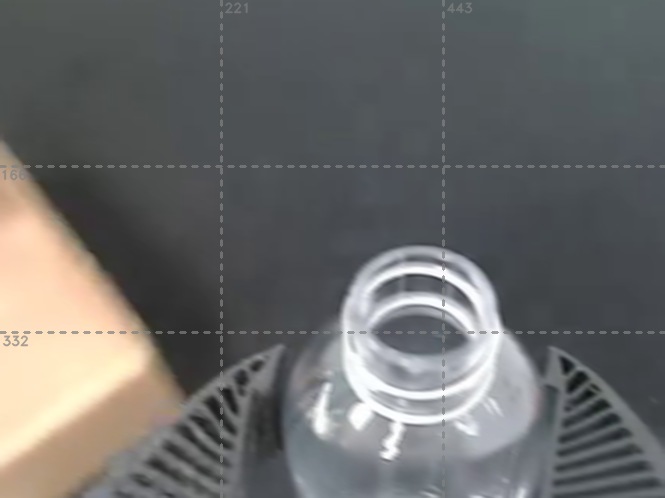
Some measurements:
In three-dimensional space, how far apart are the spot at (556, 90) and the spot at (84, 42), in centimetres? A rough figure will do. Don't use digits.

Twenty-two centimetres

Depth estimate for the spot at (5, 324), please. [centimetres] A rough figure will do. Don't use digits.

Twenty-seven centimetres

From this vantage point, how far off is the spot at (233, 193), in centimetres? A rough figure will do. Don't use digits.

Thirty centimetres

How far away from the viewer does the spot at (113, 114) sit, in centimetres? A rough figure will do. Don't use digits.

Thirty-two centimetres

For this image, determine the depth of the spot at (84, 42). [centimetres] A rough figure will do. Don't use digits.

Thirty-four centimetres

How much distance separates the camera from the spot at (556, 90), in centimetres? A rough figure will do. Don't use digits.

Thirty-one centimetres

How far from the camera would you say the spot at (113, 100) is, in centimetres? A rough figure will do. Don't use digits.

Thirty-two centimetres

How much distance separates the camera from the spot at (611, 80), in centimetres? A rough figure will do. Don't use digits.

Thirty-one centimetres

